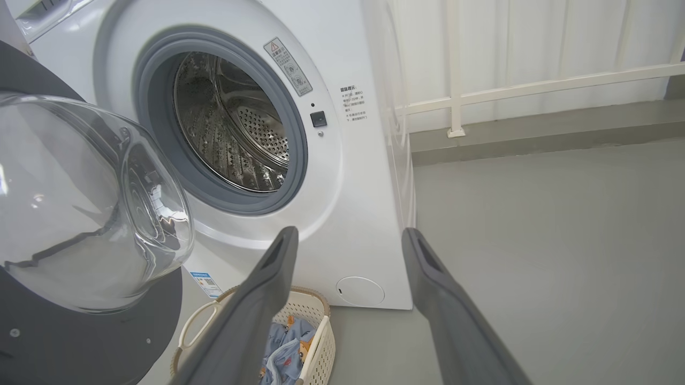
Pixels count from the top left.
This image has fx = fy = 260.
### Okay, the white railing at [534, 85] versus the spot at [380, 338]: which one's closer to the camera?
spot at [380, 338]

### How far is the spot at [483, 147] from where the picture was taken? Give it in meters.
1.036

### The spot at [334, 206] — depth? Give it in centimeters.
45.2

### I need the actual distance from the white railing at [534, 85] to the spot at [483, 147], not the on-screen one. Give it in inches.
11.4

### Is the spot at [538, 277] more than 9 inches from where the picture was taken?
yep

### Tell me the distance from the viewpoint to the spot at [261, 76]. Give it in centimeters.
36.8

